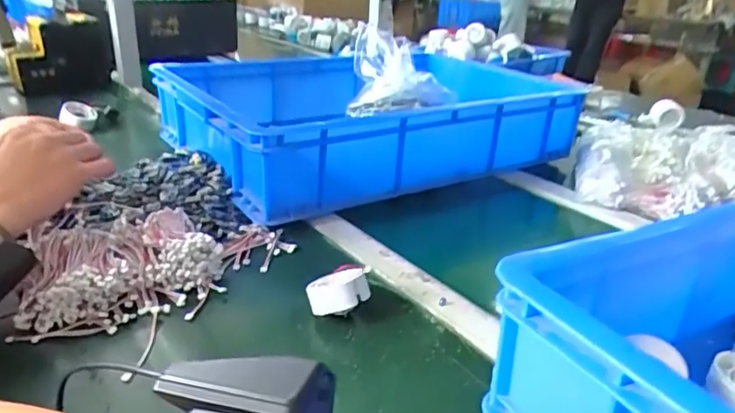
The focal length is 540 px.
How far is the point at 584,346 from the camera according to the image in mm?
285

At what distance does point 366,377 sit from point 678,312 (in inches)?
10.36

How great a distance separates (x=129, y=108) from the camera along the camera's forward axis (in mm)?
1117

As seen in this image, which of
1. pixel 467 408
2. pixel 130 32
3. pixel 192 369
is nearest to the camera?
pixel 192 369

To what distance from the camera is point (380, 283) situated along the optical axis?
0.552 metres

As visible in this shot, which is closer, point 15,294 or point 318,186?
point 15,294

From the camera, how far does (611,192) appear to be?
723 millimetres

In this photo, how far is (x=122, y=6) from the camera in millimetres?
1236

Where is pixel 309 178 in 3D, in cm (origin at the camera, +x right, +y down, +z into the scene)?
(-7.6, -3.6, 71.2)

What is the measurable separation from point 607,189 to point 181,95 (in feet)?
1.929

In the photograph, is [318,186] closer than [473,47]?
Yes

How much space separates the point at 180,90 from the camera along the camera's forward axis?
73.7cm

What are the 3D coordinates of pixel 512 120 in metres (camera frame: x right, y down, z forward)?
(0.211, -0.126, 0.793)

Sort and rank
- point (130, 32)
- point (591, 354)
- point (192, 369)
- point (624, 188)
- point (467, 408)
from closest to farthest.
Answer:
point (192, 369) < point (591, 354) < point (467, 408) < point (624, 188) < point (130, 32)

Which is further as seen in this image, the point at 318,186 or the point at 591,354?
the point at 318,186

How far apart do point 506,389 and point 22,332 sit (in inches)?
16.17

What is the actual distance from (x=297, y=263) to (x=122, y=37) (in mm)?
906

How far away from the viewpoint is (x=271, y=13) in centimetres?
242.6

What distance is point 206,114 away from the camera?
26.84 inches

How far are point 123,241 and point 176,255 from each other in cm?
7.3

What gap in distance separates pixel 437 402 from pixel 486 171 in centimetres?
45.1

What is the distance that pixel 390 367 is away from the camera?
44.9 centimetres

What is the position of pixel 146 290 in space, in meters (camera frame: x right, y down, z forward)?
(-0.213, 0.082, 0.525)
